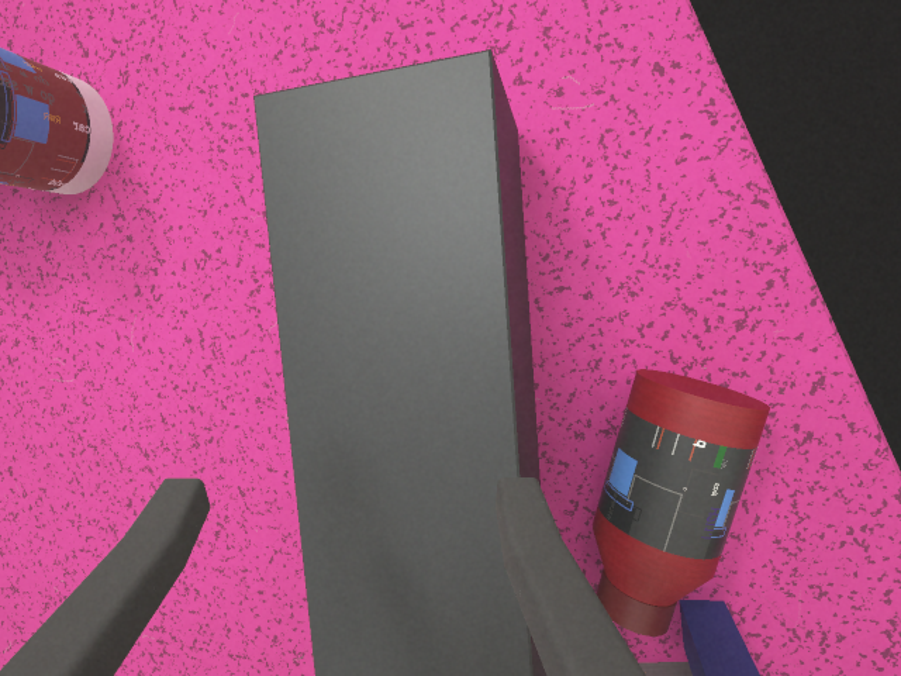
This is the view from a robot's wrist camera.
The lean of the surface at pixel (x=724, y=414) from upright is 81 degrees.
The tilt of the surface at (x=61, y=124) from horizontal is 90 degrees.
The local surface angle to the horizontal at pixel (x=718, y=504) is 31 degrees.
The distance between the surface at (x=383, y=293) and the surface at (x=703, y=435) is 124 mm.
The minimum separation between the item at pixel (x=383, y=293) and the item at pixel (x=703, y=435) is 21 mm.
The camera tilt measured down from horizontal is 77 degrees.
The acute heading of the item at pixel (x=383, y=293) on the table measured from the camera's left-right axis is 86 degrees.
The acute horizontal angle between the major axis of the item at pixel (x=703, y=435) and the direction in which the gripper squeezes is 77 degrees.
